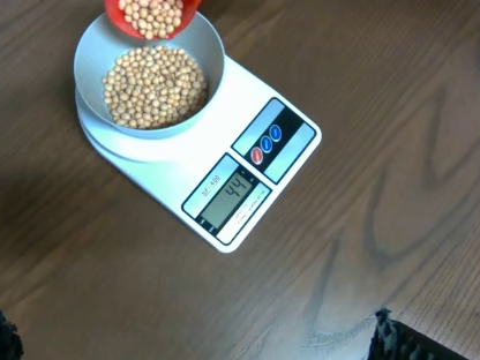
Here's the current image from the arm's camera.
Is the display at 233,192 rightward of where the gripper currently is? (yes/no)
Yes.
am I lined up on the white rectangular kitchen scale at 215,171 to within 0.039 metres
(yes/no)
No.
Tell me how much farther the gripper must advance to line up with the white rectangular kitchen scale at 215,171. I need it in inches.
That'd be 9.9 inches.
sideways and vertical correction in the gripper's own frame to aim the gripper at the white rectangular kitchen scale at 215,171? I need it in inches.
It's 0.7 inches right and 1.9 inches down.
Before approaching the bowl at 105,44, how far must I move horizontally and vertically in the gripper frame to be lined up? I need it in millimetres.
The in-plane displacement from the gripper axis to the bowl at 105,44 amounts to 78 millimetres left and 57 millimetres up.
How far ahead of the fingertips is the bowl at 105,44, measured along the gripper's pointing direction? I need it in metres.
That'd be 0.279 metres.
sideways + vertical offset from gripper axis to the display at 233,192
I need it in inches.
Move the gripper 1.4 inches right and 2.6 inches down.
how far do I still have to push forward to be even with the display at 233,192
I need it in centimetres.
Roughly 24.3 centimetres.
